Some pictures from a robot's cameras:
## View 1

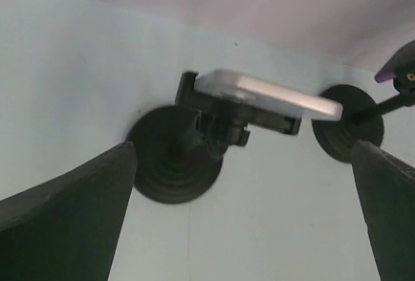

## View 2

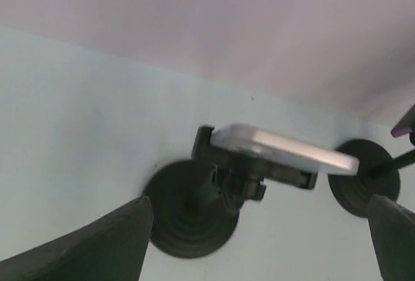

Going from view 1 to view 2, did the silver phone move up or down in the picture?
down

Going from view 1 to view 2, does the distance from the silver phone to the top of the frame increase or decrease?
increase

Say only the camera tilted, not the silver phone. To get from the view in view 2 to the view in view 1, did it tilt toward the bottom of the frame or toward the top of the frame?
toward the bottom of the frame

